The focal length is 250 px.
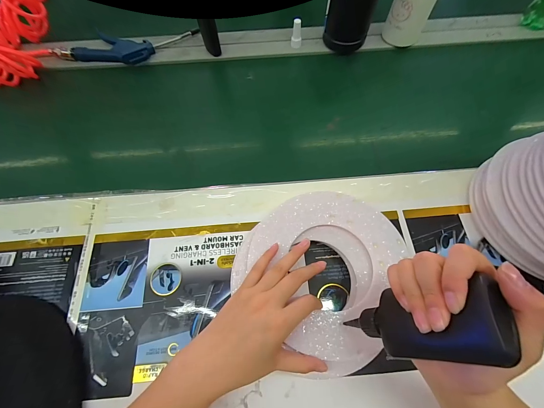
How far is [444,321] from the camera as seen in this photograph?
172 mm

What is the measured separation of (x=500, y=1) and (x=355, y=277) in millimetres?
995

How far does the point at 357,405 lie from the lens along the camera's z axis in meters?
0.290

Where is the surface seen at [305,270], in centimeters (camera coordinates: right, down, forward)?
(3.6, 7.2, 27.5)

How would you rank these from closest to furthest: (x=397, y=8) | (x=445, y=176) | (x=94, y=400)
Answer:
(x=94, y=400) → (x=445, y=176) → (x=397, y=8)

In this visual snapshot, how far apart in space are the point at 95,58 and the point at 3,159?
431 millimetres

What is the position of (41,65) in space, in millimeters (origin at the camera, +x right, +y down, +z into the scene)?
(-459, -276, 502)

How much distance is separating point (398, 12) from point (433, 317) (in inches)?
21.64

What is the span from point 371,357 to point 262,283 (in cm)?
13.8

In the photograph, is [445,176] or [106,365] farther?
[445,176]

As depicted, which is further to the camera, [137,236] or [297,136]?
[297,136]

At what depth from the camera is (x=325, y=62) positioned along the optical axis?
0.521 meters

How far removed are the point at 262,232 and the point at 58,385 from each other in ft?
0.963

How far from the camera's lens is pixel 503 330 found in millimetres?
153

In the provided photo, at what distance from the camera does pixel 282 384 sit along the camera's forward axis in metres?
0.288

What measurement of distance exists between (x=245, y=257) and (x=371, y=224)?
16.5 centimetres

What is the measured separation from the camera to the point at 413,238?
35.5 centimetres

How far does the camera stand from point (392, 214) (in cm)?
36.8

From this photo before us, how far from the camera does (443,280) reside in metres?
0.177

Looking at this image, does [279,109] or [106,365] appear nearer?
[106,365]

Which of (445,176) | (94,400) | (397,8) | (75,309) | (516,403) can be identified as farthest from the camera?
(397,8)

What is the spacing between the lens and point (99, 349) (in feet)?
1.008

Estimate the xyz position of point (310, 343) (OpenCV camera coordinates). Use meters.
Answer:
(0.042, 0.151, 0.271)
